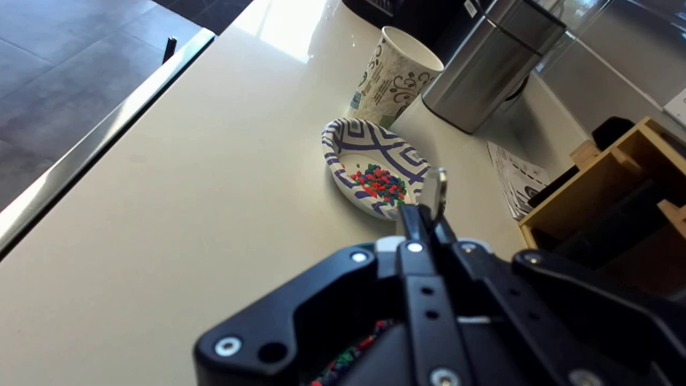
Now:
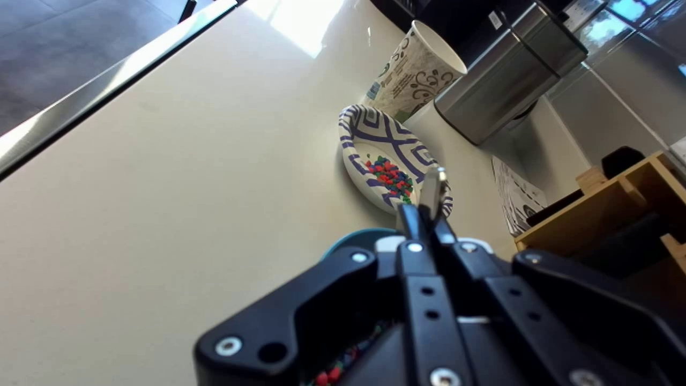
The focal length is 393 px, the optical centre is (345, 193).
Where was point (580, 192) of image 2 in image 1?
[575, 168]
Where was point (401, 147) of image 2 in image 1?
[389, 151]
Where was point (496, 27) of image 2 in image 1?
[472, 15]
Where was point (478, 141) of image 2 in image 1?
[472, 129]
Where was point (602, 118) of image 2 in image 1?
[593, 87]
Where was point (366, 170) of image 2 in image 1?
[353, 183]
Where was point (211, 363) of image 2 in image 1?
on the gripper
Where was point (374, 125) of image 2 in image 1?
[360, 135]
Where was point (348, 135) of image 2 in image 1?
[332, 151]
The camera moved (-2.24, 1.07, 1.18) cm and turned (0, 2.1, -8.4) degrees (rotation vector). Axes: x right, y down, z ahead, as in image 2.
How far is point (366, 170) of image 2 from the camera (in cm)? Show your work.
Same point in image 1: (353, 183)
Lens distortion: small
Corrected for the turn = (353, 183) rotated by (0, -2.1, 8.4) degrees = (340, 183)
Disparity in x = 340 − 366 = -26 px
Pixels from centre = 340 − 345 = -5 px
Depth = (focal length × move right − pixels from centre × move ahead) ÷ disparity = (393 × (-2.24) − (-5) × 1.18) ÷ (-26) = (-880.32 − (-5.9)) ÷ (-26) = -874.42 ÷ (-26) = 33.6 cm
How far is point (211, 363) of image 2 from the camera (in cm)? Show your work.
Same point in image 1: it moves with the camera, so can't triangulate
Estimated depth ≈ 8.0 cm
